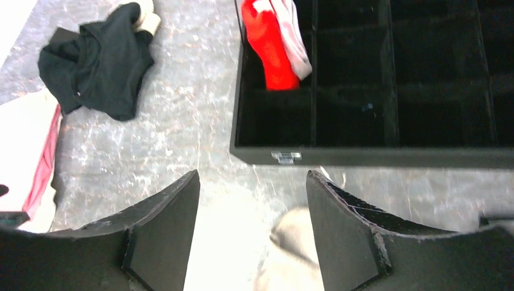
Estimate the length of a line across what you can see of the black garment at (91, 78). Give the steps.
Actual span: about 17.7 cm
Endpoints: (55, 96), (149, 51)
Span in pixels = sqrt((149 - 55)^2 + (96 - 51)^2) = 104 px
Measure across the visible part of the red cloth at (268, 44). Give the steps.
Actual span: about 3.3 cm
Endpoints: (254, 50), (282, 40)
Span in pixels = sqrt((282 - 254)^2 + (50 - 40)^2) = 30 px
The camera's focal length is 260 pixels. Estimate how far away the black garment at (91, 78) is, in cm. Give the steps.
Distance = focal length * actual span / span in pixels = 260 * 17.7 / 104 = 44.2 cm
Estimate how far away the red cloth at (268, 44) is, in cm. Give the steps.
Distance = focal length * actual span / span in pixels = 260 * 3.3 / 30 = 28.6 cm
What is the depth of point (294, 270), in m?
0.274
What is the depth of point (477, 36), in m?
0.275
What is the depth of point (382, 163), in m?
0.298
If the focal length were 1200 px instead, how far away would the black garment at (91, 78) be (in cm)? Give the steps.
Distance = focal length * actual span / span in pixels = 1200 * 17.7 / 104 = 204.2 cm
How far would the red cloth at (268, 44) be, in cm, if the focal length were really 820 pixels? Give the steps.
Distance = focal length * actual span / span in pixels = 820 * 3.3 / 30 = 90.2 cm
